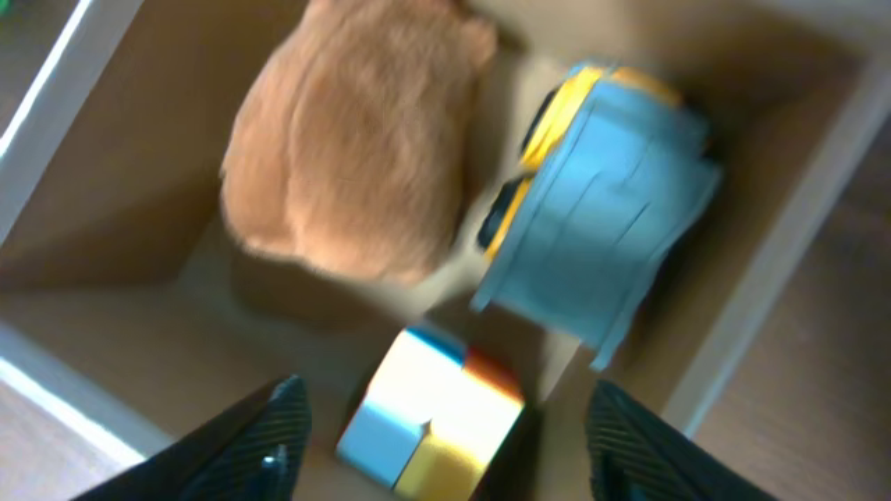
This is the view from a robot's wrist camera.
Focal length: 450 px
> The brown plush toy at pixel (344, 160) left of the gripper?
Yes.
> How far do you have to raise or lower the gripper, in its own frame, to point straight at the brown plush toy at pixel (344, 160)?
Up: 1.6 inches.
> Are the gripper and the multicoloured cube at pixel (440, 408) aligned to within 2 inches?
Yes.
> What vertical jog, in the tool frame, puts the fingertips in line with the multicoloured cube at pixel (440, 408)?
Down: 1.4 inches.
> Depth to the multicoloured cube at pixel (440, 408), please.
About 5.7 inches.
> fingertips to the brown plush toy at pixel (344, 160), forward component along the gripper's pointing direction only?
About 2.1 inches.
